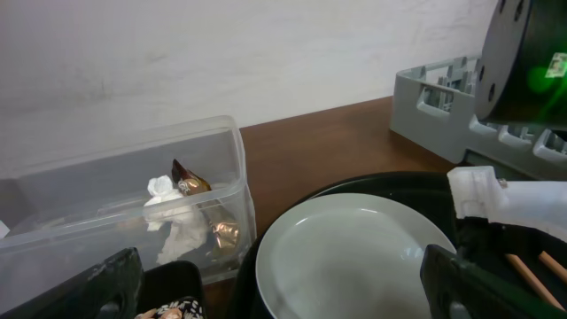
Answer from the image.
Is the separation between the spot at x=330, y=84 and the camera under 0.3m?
Nope.
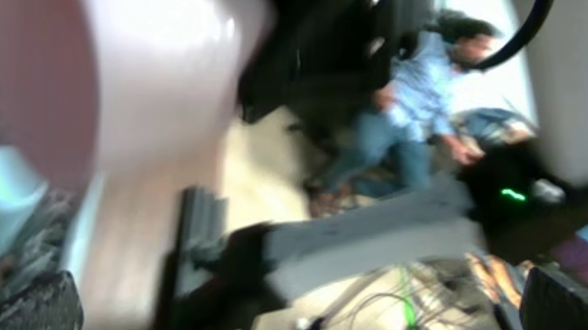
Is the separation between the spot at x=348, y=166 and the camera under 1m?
Nope.
